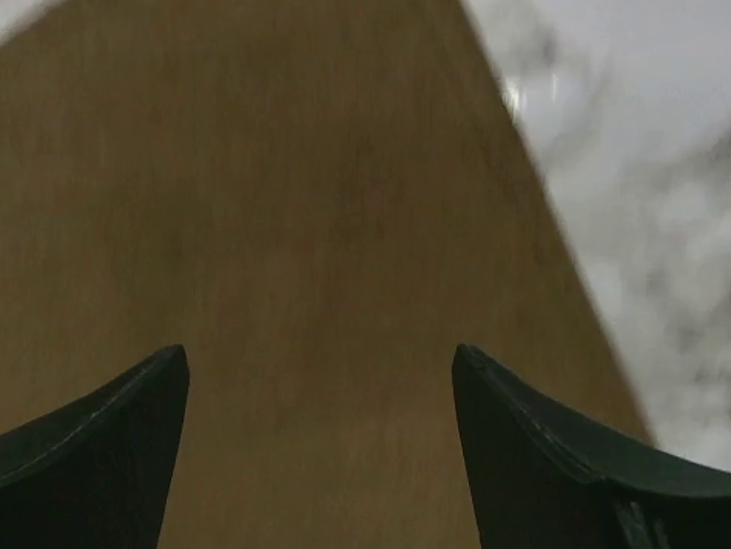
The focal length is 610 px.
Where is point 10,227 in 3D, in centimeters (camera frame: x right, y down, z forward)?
(-13.4, -1.8, 22.2)

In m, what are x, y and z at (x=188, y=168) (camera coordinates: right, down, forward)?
(-0.065, -0.039, 0.219)

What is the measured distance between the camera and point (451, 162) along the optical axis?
0.731 ft

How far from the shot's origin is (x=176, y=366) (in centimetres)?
13.7

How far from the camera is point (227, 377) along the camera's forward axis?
24.2cm

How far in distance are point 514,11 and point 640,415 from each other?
16.8 centimetres

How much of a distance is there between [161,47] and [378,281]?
4.51 inches

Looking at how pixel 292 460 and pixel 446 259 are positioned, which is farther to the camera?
pixel 292 460

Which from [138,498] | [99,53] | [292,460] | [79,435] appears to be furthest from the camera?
[292,460]

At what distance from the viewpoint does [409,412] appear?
25.0 centimetres

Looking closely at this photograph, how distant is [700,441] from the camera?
0.860 feet

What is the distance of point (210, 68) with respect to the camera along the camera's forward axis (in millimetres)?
210

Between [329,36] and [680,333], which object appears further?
[680,333]

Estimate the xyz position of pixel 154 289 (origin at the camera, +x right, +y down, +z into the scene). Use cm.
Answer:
(-8.1, 0.6, 23.1)

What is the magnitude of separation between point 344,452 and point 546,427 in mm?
173

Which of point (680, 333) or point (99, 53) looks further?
point (680, 333)

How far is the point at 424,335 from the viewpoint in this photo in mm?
241

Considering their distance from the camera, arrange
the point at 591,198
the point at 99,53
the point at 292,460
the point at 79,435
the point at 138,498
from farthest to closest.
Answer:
the point at 292,460 > the point at 591,198 > the point at 99,53 > the point at 138,498 > the point at 79,435

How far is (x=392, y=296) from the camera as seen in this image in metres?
0.236

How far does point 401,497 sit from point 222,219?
0.460 feet

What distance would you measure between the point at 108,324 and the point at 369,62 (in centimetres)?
14.0

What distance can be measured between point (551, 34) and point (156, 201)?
0.505 feet

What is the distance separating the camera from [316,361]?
0.793 feet
